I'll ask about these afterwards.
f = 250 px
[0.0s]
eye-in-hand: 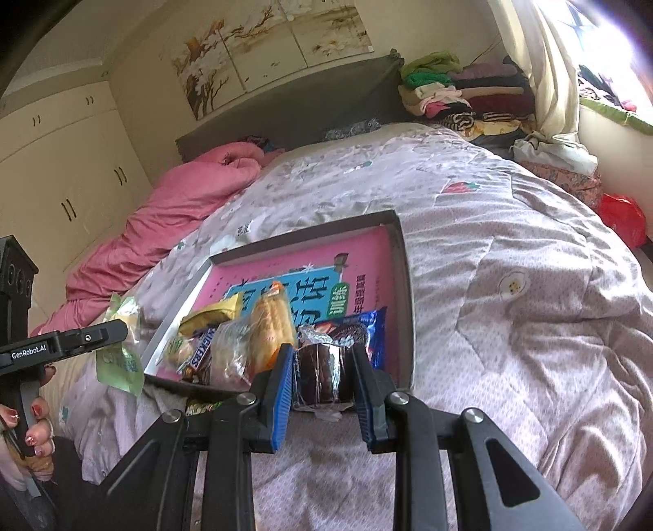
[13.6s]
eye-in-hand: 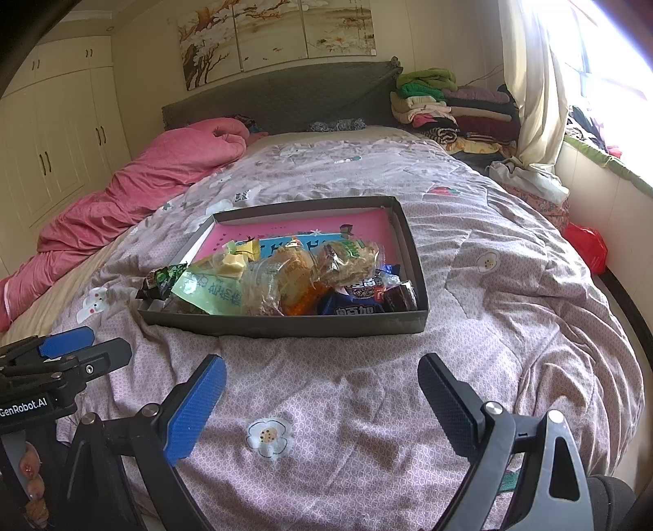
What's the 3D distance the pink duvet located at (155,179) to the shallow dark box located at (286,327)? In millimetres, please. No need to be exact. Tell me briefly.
About 763 millimeters.
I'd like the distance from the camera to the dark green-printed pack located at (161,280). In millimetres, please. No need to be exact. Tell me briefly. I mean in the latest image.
229 millimeters, roughly.
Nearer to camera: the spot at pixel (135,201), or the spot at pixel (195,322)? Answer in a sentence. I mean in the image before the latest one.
The closer one is the spot at pixel (195,322).
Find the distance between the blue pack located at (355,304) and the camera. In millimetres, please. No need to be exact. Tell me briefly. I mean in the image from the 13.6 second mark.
About 205 millimeters from the camera.
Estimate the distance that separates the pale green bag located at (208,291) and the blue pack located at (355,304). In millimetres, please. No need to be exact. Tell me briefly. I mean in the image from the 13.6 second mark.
About 144 millimeters.
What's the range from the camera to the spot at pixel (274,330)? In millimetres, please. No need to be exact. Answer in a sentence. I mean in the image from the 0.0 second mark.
I'd say 199 millimeters.
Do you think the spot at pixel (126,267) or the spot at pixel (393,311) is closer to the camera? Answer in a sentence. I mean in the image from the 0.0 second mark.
The spot at pixel (393,311) is closest.
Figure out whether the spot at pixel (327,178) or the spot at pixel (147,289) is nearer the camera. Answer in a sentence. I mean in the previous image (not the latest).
That would be the spot at pixel (147,289).
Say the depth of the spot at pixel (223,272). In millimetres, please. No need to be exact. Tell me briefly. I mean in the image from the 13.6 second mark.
Depth: 241 millimeters.
